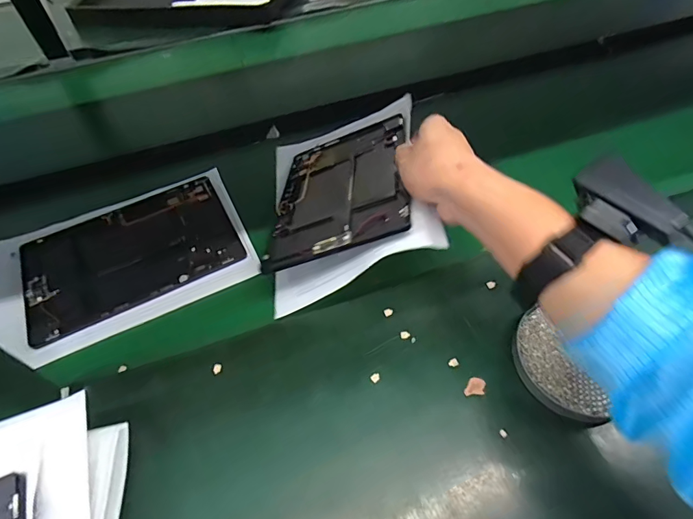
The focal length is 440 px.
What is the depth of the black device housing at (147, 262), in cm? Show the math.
Edges: (24, 301), (227, 214)
True size ≈ 25.5 cm
Apparent size = sqrt((227 - 24)^2 + (301 - 214)^2) = 221 px
Distance from the camera = focal length * true size / apparent size = 440 * 25.5 / 221 = 50.8 cm
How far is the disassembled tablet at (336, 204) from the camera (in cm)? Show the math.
Edges: (262, 260), (410, 214)
True size ≈ 17.4 cm
Apparent size = sqrt((410 - 262)^2 + (260 - 214)^2) = 155 px
Distance from the camera = focal length * true size / apparent size = 440 * 17.4 / 155 = 49.4 cm
